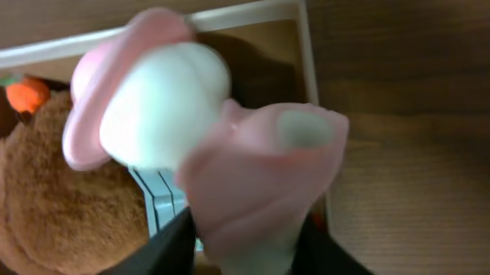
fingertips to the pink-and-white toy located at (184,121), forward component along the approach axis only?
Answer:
Projected onto the approach axis, the distance from the fingertips to the pink-and-white toy located at (184,121) comes to 0.011 meters.
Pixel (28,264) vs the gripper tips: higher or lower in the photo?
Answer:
Pixel (28,264) is lower in the photo.
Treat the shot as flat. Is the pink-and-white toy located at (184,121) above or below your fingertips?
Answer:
In the shot, the pink-and-white toy located at (184,121) is above the fingertips.
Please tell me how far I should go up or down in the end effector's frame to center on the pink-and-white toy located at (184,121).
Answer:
The up/down move of the end effector in its own frame that lines it up with the pink-and-white toy located at (184,121) is 0.039 meters up.
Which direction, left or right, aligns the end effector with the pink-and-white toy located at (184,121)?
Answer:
From the hand's current position, the pink-and-white toy located at (184,121) is to the left.
